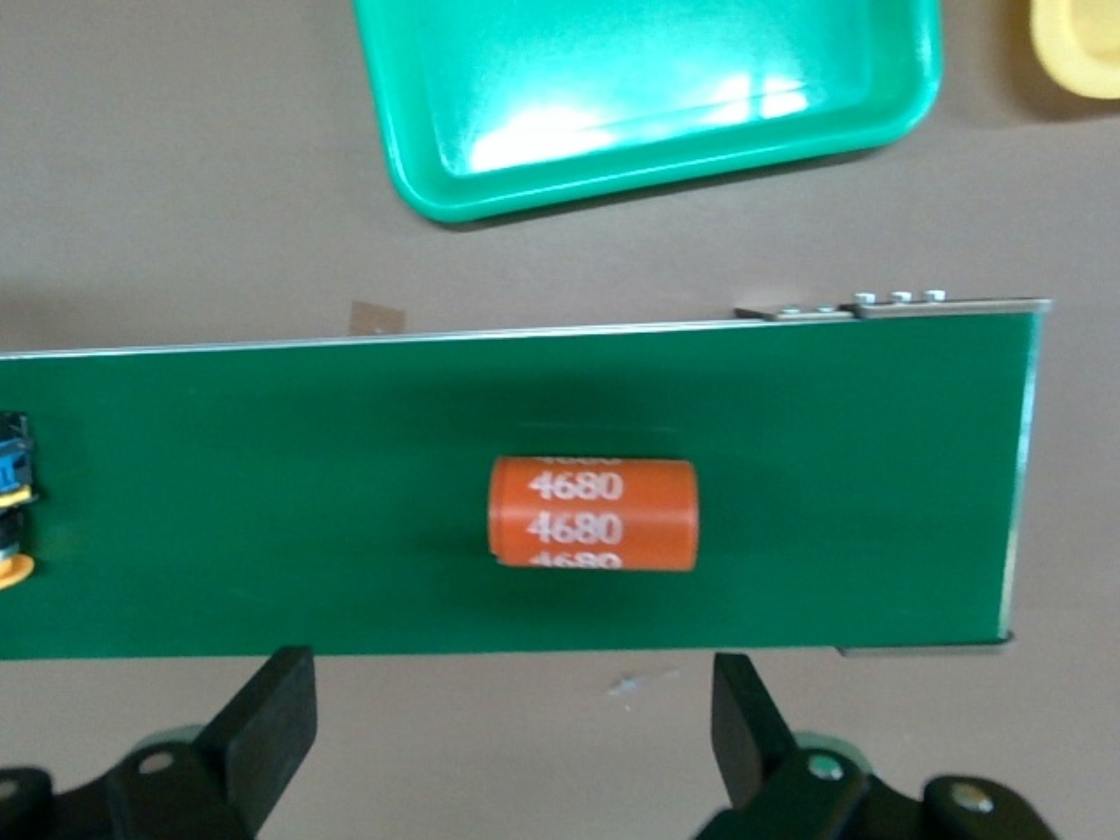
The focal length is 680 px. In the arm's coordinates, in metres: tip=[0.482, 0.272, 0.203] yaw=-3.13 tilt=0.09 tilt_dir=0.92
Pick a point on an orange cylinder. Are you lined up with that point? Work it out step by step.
Orange cylinder: at (592, 513)
Where the gripper would land: (549, 524)
Gap right in the picture ≈ 0.017 m
Gap up in the picture ≈ 0.005 m
Picture right, in the arm's axes = (cos(yaw), sin(yaw)) = (cos(-3.13), sin(-3.13)) = (-1.000, -0.012)
Picture up, in the arm's axes = (-sin(yaw), cos(yaw)) = (0.012, -1.000)
Move = gap right × picture right + gap up × picture up = 0.017 × (-1.000, -0.012) + 0.005 × (0.012, -1.000) = (-0.017, -0.005) m
Target = tip + move = (0.482, 0.272) + (-0.017, -0.005) = (0.465, 0.267) m
Length of the move = √((-0.017)² + (-0.005)²) = 0.018 m
Lined up (within 0.02 m)? 0.018 < 0.02, so yes
